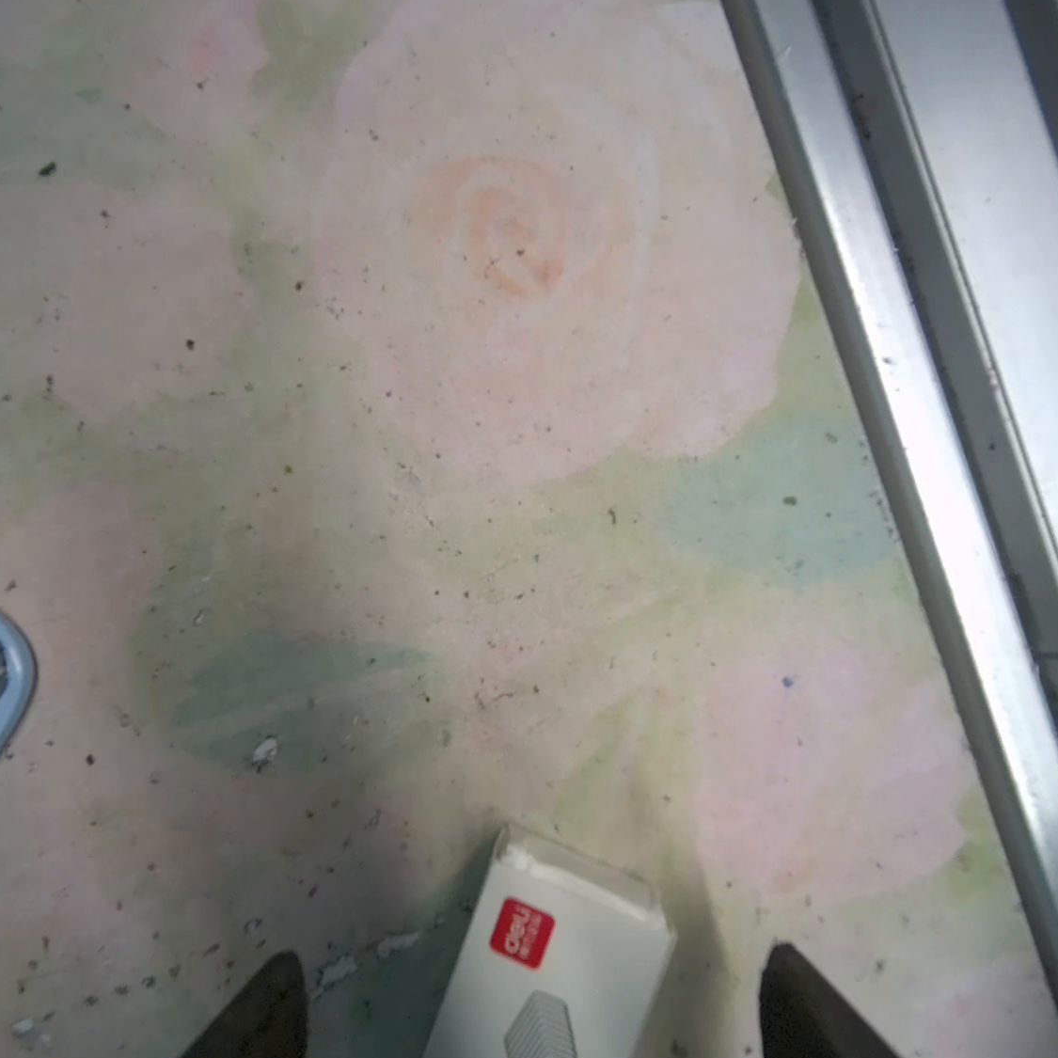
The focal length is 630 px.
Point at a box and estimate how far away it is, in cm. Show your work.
Location: (568, 939)
Edges: (454, 973), (638, 1037)
Size in the image = sqrt((638 - 454)**2 + (1037 - 973)**2) = 195 px
Actual size ~ 3.0 cm
Depth = focal length * actual size / size in the image = 630 * 3.0 / 195 = 9.7 cm
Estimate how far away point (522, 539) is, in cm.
11.4
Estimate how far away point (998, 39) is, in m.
0.109
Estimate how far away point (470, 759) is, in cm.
11.5
